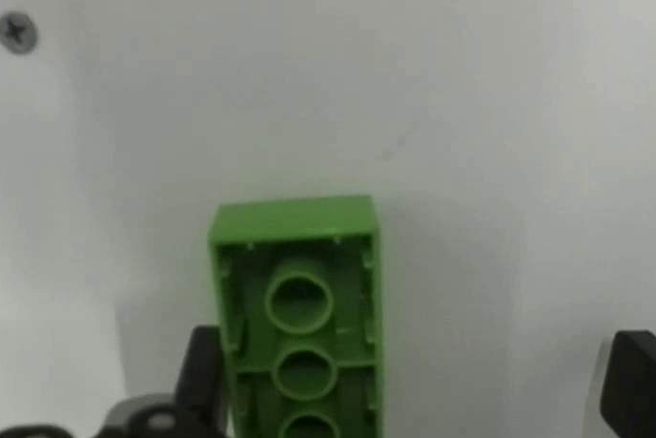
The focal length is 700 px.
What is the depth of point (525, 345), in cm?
16.2
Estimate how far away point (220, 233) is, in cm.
13.4
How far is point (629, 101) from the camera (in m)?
0.138
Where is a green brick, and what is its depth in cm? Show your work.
Position in the image: (302, 344)
Edges: (224, 353), (382, 344)
Apparent size = √((382 - 224)² + (353 - 344)²) = 158 px
Real size ≈ 3.2 cm
Distance from the camera = focal length × real size / apparent size = 700 × 3.2 / 158 = 14.2 cm
